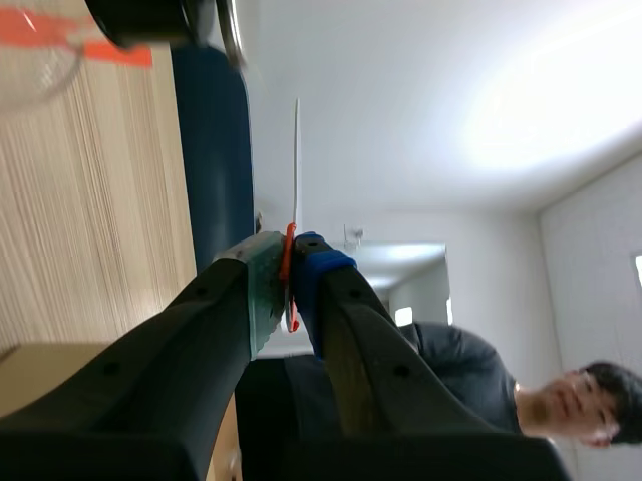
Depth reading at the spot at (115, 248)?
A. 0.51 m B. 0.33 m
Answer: B. 0.33 m
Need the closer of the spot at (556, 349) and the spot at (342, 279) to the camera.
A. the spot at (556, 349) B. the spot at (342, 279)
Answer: B. the spot at (342, 279)
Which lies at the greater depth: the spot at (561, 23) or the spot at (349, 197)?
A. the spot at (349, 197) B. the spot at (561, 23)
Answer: A. the spot at (349, 197)
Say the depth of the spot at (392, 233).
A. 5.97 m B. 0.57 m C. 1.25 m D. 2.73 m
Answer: D. 2.73 m
